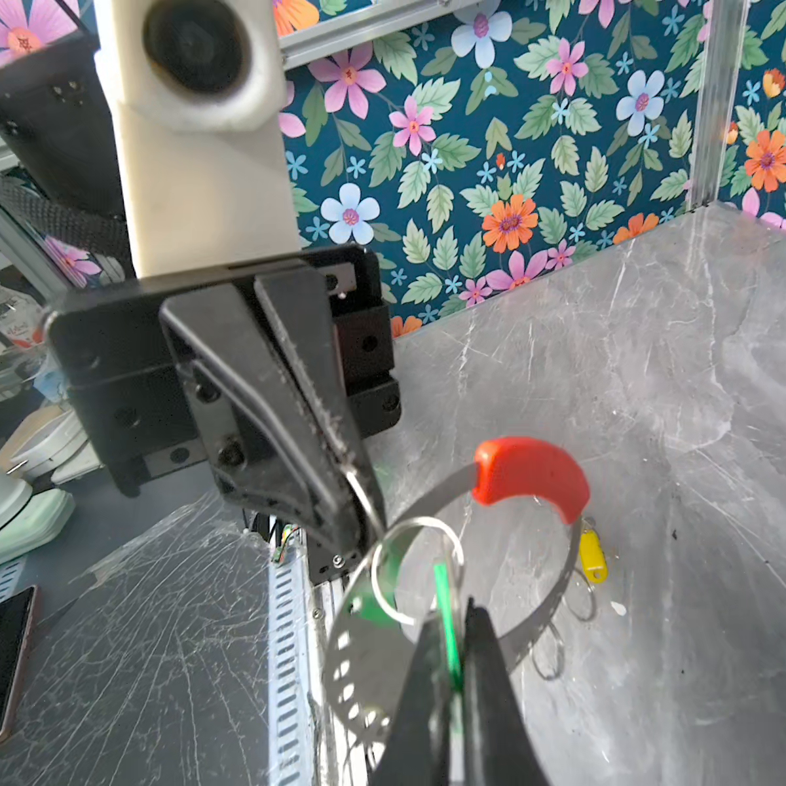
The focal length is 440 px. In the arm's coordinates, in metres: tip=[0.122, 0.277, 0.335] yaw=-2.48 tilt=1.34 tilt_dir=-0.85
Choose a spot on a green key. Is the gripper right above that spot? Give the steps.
Green key: pixel (445, 591)
Spot straight below the gripper: below the picture
Error right in the picture ~ 0.002 m
Error up in the picture ~ 0.004 m
Picture right, in the arm's axes = (cos(yaw), sin(yaw)) = (cos(-2.48), sin(-2.48)) = (-0.789, -0.614)
Picture up, in the arm's axes = (-sin(yaw), cos(yaw)) = (0.614, -0.789)
Move = error right * picture right + error up * picture up = 0.002 * (-0.789, -0.614) + 0.004 * (0.614, -0.789) = (0.001, -0.004) m
Goal = tip + move = (0.122, 0.277) + (0.001, -0.004) = (0.123, 0.273) m
Distance to move = sqrt(0.001**2 + (-0.004)**2) = 0.004 m
Lined up (within 0.02 m)? 0.004 < 0.02, so yes
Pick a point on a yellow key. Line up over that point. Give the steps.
Yellow key: pixel (593, 554)
Spot straight below the gripper: below the picture
Error right in the picture ~ 0.062 m
Error up in the picture ~ 0.175 m
Picture right, in the arm's axes = (cos(yaw), sin(yaw)) = (cos(-2.48), sin(-2.48)) = (-0.789, -0.614)
Picture up, in the arm's axes = (-sin(yaw), cos(yaw)) = (0.614, -0.789)
Move = error right * picture right + error up * picture up = 0.062 * (-0.789, -0.614) + 0.175 * (0.614, -0.789) = (0.059, -0.176) m
Goal = tip + move = (0.122, 0.277) + (0.059, -0.176) = (0.181, 0.101) m
Distance to move = sqrt(0.059**2 + (-0.176)**2) = 0.186 m
Lined up before the move (within 0.02 m)? 0.186 >= 0.02, so no
